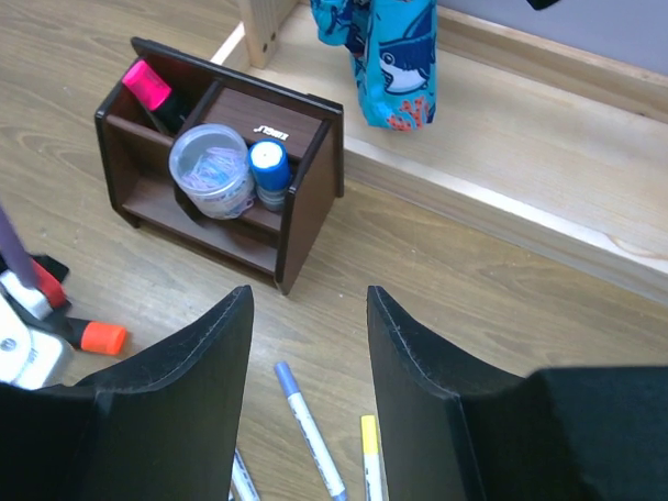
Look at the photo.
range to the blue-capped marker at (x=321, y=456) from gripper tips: 27 cm
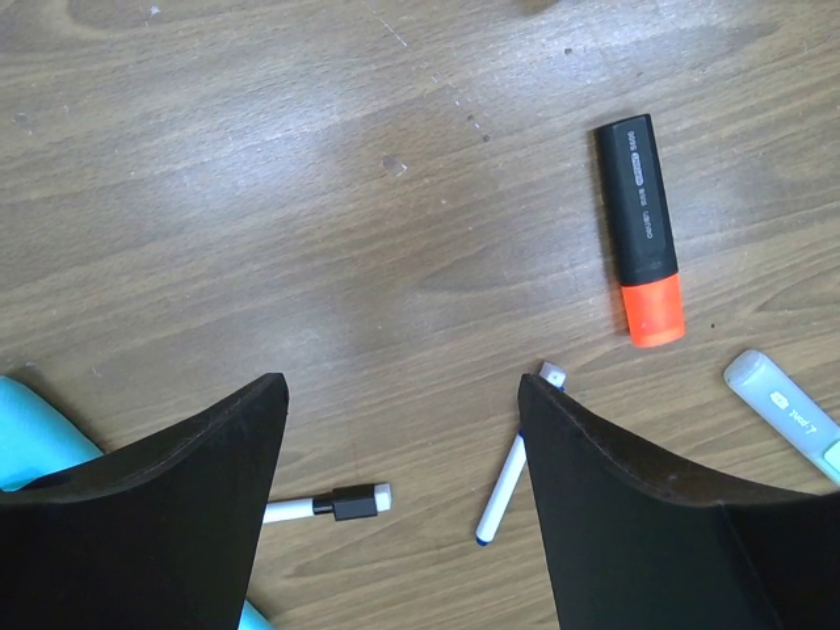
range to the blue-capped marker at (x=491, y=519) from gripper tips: 16 cm
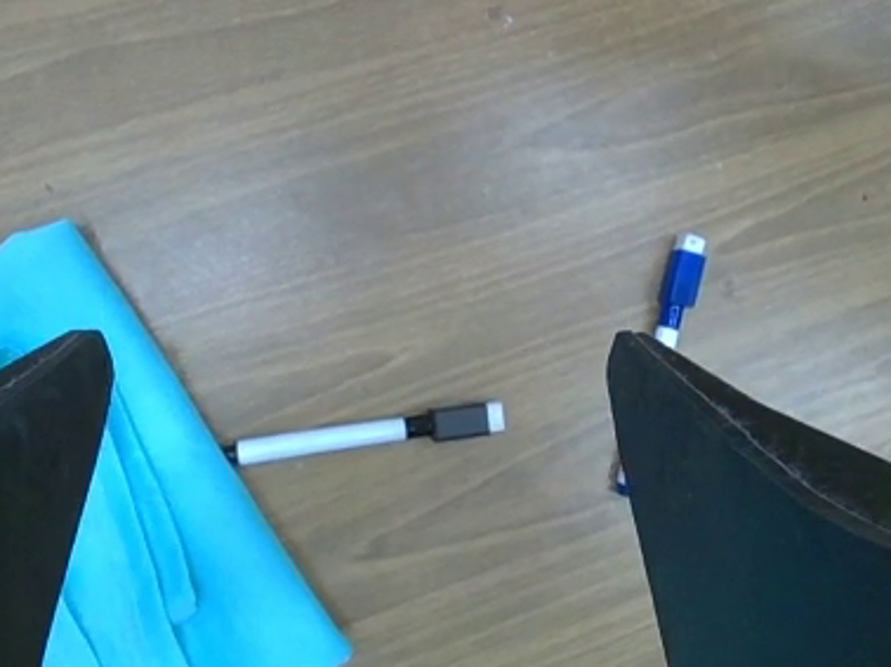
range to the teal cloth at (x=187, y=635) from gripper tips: 24 cm
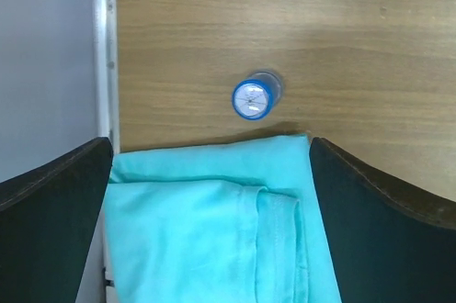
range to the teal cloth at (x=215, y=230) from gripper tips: 18 cm
